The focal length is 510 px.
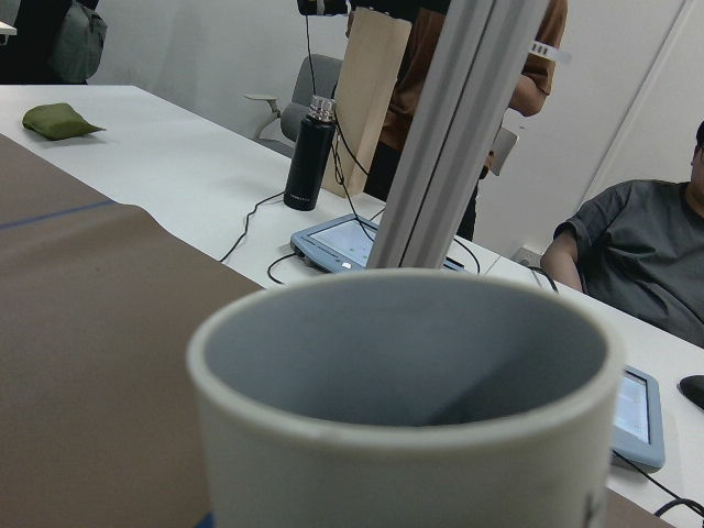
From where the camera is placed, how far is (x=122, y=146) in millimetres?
1093

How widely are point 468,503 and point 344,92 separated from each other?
1115mm

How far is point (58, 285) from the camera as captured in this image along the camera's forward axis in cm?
48.7

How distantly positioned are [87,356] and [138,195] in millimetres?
565

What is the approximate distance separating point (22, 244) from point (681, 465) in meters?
0.841

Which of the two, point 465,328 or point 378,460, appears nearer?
point 378,460

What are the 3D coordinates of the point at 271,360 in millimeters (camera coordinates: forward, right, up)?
(131, -21, -25)

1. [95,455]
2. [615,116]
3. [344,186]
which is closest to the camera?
[95,455]

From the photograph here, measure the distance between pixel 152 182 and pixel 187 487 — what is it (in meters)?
0.762

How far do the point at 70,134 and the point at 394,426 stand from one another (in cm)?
112.4

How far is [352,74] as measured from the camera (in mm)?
1098

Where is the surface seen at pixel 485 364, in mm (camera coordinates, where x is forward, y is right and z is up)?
(141, 37, -28)

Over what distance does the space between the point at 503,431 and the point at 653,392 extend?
804 mm

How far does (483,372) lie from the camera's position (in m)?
0.141

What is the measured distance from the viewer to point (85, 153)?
1012mm

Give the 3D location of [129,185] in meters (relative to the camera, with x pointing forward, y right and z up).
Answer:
(0.941, -0.415, 0.143)

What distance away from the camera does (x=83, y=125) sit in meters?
1.067

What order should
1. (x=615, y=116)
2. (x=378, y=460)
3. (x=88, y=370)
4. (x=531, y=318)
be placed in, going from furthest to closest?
(x=615, y=116)
(x=88, y=370)
(x=531, y=318)
(x=378, y=460)

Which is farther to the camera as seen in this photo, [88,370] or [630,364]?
[630,364]

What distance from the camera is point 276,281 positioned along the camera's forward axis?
798mm

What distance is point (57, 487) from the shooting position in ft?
1.044

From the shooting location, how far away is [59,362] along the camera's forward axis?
0.406m

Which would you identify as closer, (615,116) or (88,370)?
(88,370)
